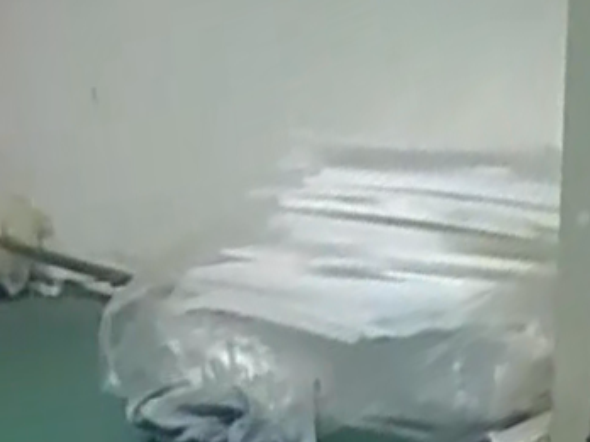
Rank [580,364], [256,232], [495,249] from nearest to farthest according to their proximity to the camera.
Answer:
[580,364] < [495,249] < [256,232]

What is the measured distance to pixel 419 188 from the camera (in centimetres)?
142.5

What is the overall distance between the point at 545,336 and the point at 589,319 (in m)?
0.081

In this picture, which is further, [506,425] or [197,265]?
[197,265]

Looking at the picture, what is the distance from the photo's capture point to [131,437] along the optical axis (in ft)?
4.301

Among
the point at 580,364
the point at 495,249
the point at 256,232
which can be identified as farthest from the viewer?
the point at 256,232

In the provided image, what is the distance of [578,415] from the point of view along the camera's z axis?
116.4 cm

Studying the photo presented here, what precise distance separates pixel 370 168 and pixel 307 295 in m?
0.170

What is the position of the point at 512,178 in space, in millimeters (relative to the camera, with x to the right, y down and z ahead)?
(237, -46, 1368)

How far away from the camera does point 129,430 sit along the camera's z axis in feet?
4.317

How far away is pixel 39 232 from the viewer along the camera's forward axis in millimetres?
2455

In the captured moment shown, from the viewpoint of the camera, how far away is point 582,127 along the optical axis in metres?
1.090

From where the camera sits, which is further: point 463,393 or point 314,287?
point 314,287

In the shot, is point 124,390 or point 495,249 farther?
point 124,390

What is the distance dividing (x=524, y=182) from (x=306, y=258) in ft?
0.846

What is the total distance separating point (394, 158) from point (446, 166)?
0.072 meters

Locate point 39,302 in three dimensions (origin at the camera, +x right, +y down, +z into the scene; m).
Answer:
(-0.454, 0.145, 2.219)

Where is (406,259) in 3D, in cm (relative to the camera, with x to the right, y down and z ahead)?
(12.0, 4.2, 135.6)

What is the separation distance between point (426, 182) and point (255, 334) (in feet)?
0.859

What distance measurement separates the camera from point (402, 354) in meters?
1.256

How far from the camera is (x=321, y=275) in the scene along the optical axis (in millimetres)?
1389

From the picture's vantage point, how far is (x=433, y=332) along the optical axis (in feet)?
4.076

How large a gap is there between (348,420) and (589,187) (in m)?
0.353
